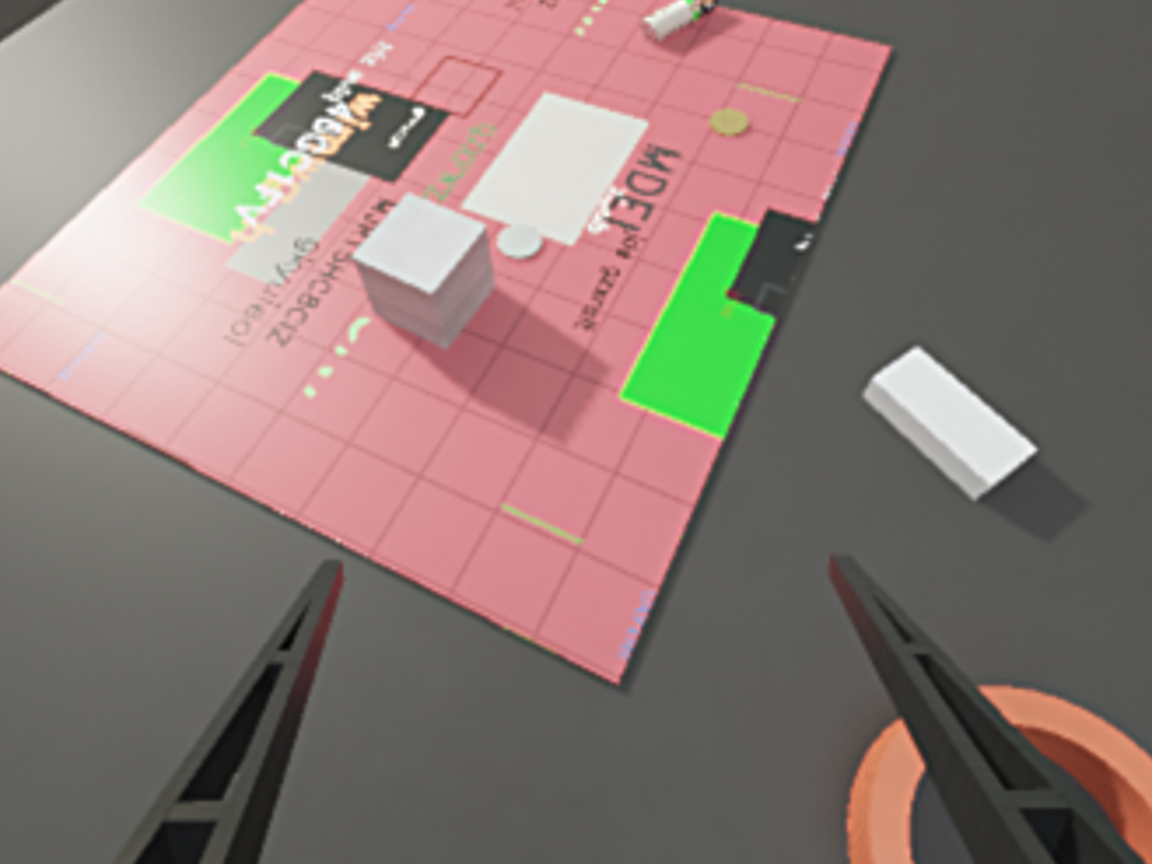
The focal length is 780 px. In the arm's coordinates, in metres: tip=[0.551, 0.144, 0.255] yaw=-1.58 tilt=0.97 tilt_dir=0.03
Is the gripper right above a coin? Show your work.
Coin: pixel (519, 243)
Where the gripper would land if lowered vertically: (588, 707)
Error right in the picture ≈ -0.024 m
Error up in the picture ≈ 0.215 m
Picture right, in the arm's axes = (cos(yaw), sin(yaw)) = (cos(-1.58), sin(-1.58)) = (-0.009, -1.000)
Picture up, in the arm's axes = (-sin(yaw), cos(yaw)) = (1.000, -0.009)
Move = error right × picture right + error up × picture up = -0.024 × (-0.009, -1.000) + 0.215 × (1.000, -0.009) = (0.215, 0.022) m
Target = tip + move = (0.551, 0.144) + (0.215, 0.022) = (0.766, 0.166) m
Length of the move = √(0.215² + 0.022²) = 0.216 m
Lined up (within 0.02 m)? 0.216 ≥ 0.02, so no
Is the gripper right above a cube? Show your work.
Cube: pixel (425, 271)
Where the gripper would land if lowered vertically: (588, 707)
Error right in the picture ≈ -0.061 m
Error up in the picture ≈ 0.165 m
Picture right, in the arm's axes = (cos(yaw), sin(yaw)) = (cos(-1.58), sin(-1.58)) = (-0.009, -1.000)
Picture up, in the arm's axes = (-sin(yaw), cos(yaw)) = (1.000, -0.009)
Move = error right × picture right + error up × picture up = -0.061 × (-0.009, -1.000) + 0.165 × (1.000, -0.009) = (0.166, 0.060) m
Target = tip + move = (0.551, 0.144) + (0.166, 0.060) = (0.717, 0.204) m
Length of the move = √(0.166² + 0.060²) = 0.177 m
Lined up (within 0.02 m)? 0.177 ≥ 0.02, so no
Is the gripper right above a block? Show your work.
Block: pixel (947, 421)
Where the gripper would land if lowered vertically: (588, 707)
Error right in the picture ≈ 0.148 m
Error up in the picture ≈ 0.100 m
Picture right, in the arm's axes = (cos(yaw), sin(yaw)) = (cos(-1.58), sin(-1.58)) = (-0.009, -1.000)
Picture up, in the arm's axes = (-sin(yaw), cos(yaw)) = (1.000, -0.009)
Move = error right × picture right + error up × picture up = 0.148 × (-0.009, -1.000) + 0.100 × (1.000, -0.009) = (0.099, -0.149) m
Target = tip + move = (0.551, 0.144) + (0.099, -0.149) = (0.650, -0.005) m
Length of the move = √(0.099² + (-0.149)²) = 0.179 m
Lined up (within 0.02 m)? 0.179 ≥ 0.02, so no
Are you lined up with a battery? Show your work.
Battery: pixel (677, 15)
Where the gripper would land if lowered vertically: (588, 707)
Error right in the picture ≈ 0.071 m
Error up in the picture ≈ 0.377 m
Picture right, in the arm's axes = (cos(yaw), sin(yaw)) = (cos(-1.58), sin(-1.58)) = (-0.009, -1.000)
Picture up, in the arm's axes = (-sin(yaw), cos(yaw)) = (1.000, -0.009)
Move = error right × picture right + error up × picture up = 0.071 × (-0.009, -1.000) + 0.377 × (1.000, -0.009) = (0.376, -0.074) m
Target = tip + move = (0.551, 0.144) + (0.376, -0.074) = (0.927, 0.070) m
Length of the move = √(0.376² + (-0.074)²) = 0.383 m
Lined up (within 0.02 m)? 0.383 ≥ 0.02, so no
